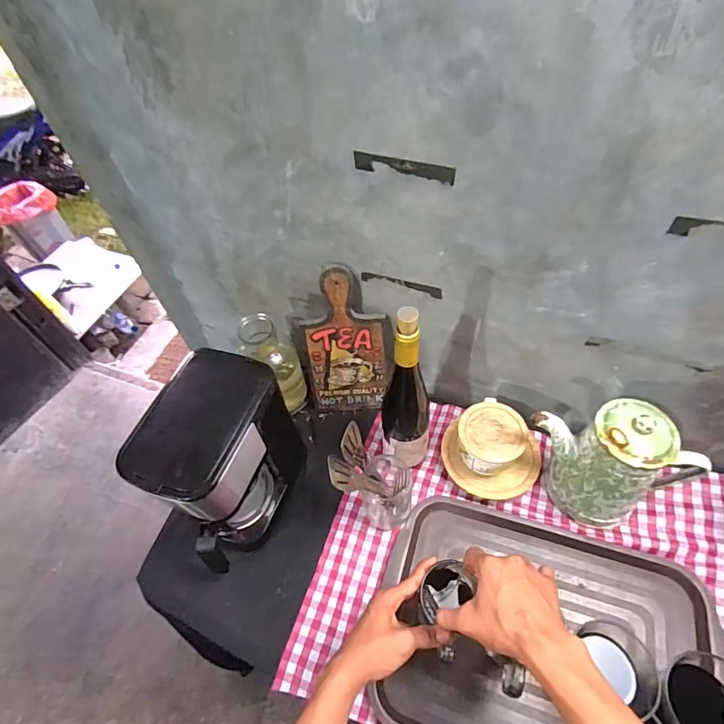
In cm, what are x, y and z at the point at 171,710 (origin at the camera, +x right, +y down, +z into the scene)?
(-48.6, 88.9, 112.6)

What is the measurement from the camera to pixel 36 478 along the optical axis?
1.552 metres

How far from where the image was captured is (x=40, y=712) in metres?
1.118

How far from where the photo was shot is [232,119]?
537mm

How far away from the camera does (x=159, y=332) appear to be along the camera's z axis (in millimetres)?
2229

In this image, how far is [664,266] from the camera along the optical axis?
1.566ft

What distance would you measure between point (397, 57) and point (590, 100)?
17.8 cm

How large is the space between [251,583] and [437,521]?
0.300 meters

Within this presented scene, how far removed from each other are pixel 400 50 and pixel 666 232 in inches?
12.52

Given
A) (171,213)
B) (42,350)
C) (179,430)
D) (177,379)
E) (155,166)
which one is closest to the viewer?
(179,430)

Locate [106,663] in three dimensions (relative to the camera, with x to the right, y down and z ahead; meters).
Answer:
(-0.688, 0.813, 1.190)

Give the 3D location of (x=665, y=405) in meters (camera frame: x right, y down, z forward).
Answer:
(0.431, 0.062, 0.628)

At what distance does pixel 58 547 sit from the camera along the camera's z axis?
1382 mm

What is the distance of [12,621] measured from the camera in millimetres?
1243

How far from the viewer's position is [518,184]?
468 mm

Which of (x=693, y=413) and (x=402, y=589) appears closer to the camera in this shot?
(x=402, y=589)

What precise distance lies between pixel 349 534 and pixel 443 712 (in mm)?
252

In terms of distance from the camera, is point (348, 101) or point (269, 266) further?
point (269, 266)

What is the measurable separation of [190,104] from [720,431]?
843 millimetres

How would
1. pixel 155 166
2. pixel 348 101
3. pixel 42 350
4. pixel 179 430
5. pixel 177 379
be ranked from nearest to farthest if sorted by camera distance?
pixel 348 101 < pixel 179 430 < pixel 177 379 < pixel 155 166 < pixel 42 350

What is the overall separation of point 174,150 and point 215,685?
49.58 inches

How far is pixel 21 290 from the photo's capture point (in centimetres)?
155.0

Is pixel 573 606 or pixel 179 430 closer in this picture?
pixel 179 430
